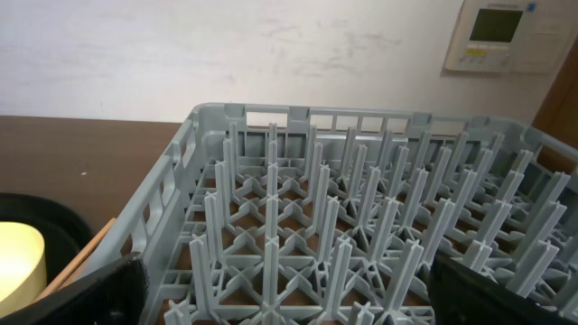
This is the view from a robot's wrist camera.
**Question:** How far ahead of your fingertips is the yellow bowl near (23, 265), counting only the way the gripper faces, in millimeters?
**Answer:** Approx. 105 mm.

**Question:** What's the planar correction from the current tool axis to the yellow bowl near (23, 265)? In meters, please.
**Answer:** Go 0.213 m left and 0.103 m down.

